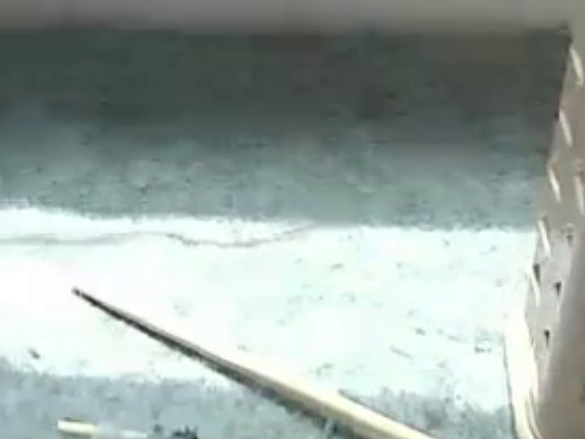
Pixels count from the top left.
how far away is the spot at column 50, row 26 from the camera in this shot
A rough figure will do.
46 centimeters
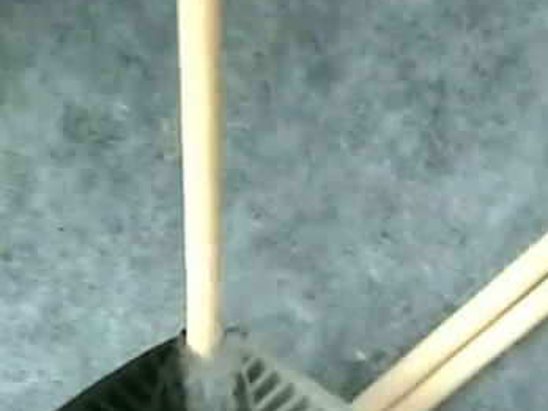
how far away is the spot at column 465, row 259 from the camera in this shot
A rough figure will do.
14 centimeters
